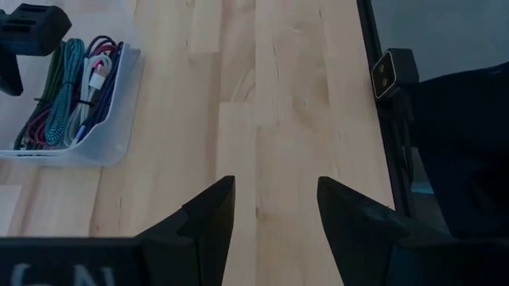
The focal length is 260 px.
How distant is the tray from the gripper fingertips? Tell me briefly. Not visible? Then just say None. Answer: I'd put it at 0.284 metres.
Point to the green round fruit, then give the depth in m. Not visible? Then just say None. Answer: None
